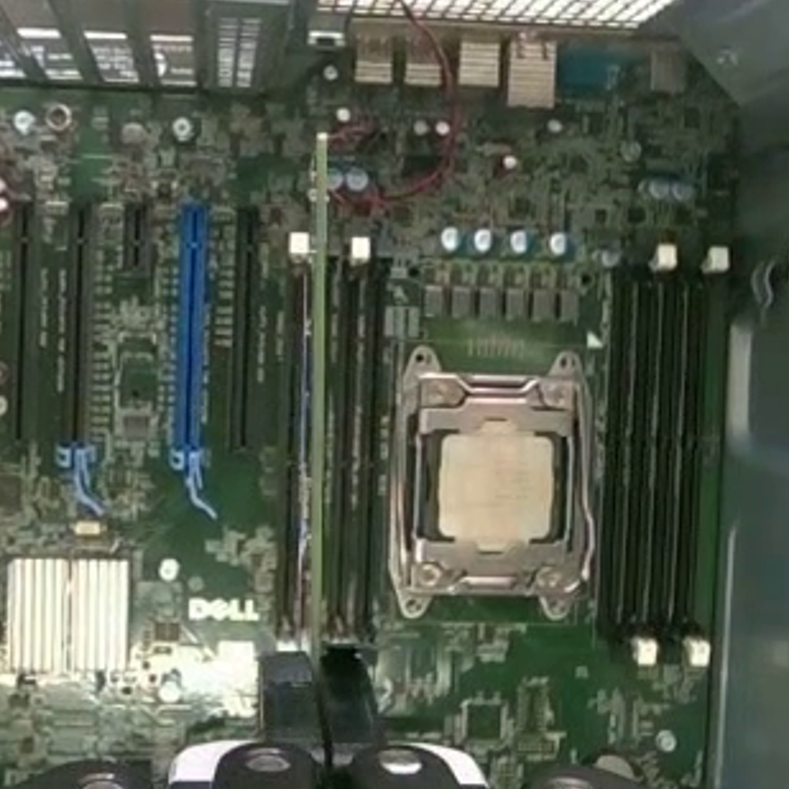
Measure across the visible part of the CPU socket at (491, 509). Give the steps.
True size ≈ 8.2 cm
Opposite edges: (491, 376), (491, 593)
Apparent size = 593 - 376 = 217 px
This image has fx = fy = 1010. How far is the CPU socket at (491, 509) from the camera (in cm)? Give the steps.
Depth = focal length × true size / apparent size = 1010 × 8.2 / 217 = 38.2 cm
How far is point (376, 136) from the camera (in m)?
0.377
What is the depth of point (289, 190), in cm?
37.8
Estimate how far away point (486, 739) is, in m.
0.387
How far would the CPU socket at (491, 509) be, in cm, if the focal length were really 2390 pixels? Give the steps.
Depth = focal length × true size / apparent size = 2390 × 8.2 / 217 = 90.3 cm
